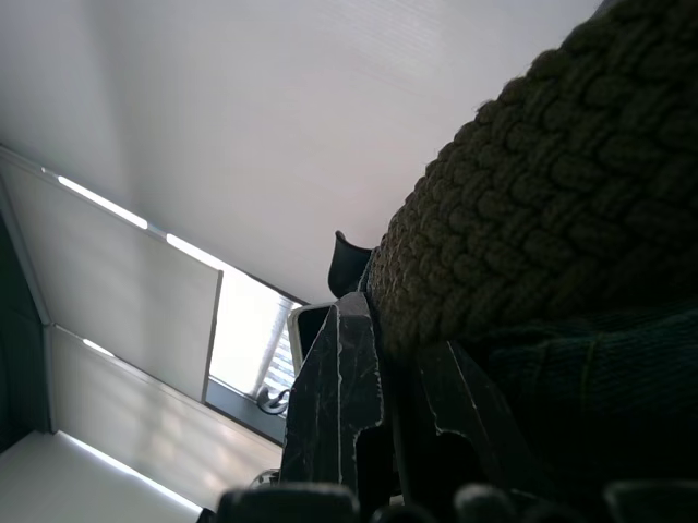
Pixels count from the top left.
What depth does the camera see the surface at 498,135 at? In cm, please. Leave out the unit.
7.5
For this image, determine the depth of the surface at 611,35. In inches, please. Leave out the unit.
2.6
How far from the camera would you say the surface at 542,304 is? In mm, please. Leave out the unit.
66
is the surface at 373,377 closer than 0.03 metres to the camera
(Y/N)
N
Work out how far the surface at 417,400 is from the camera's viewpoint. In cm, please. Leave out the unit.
6.8
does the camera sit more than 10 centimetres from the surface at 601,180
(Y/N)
N
